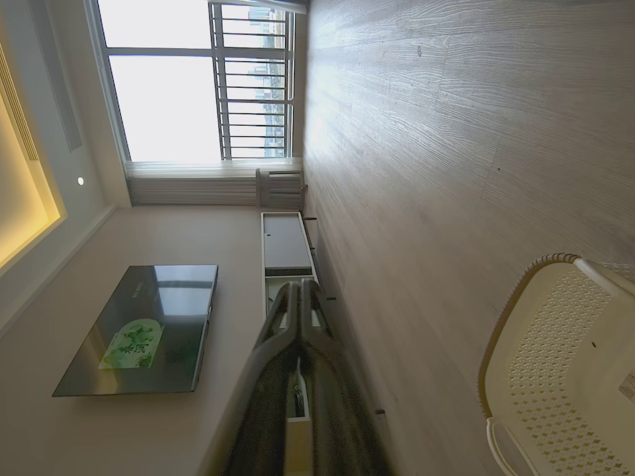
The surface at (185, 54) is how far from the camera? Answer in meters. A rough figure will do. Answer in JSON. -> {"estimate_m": 3.7}
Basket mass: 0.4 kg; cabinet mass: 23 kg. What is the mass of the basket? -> 0.4 kg
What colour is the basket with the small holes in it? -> The basket is cream.
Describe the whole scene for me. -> The view is sideways, with a greyish wood-look floor on the right and a wall with a screen and a low cabinet on the left. Bright daylight comes through a window with railings at the top, and a holed basket sits at the lower right. A dark gripper reaches in from the bottom edge.
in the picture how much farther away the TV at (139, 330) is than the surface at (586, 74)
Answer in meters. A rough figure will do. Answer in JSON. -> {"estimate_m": 1.6}
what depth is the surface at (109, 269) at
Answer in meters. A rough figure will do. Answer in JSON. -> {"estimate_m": 2.8}
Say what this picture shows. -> It shows a living room turned on its side, seen from a camera with a dark gripper in front of it.
